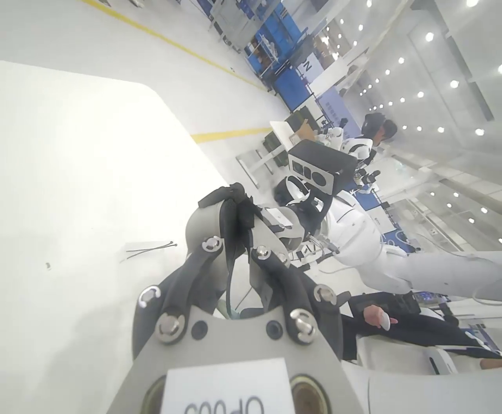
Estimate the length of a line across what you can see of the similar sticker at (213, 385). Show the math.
True span: about 3.4 cm
Edges: (164, 385), (290, 385)
Apparent span = 290 - 164 = 126 px
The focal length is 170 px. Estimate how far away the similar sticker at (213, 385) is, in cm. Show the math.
Distance from the camera = focal length * true span / apparent span = 170 * 3.4 / 126 = 4.6 cm
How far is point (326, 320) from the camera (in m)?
0.066
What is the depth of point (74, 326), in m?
0.254
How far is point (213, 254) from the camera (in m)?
0.089
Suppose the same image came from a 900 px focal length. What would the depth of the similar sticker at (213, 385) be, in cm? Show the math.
Distance from the camera = focal length * true span / apparent span = 900 * 3.4 / 126 = 24.3 cm
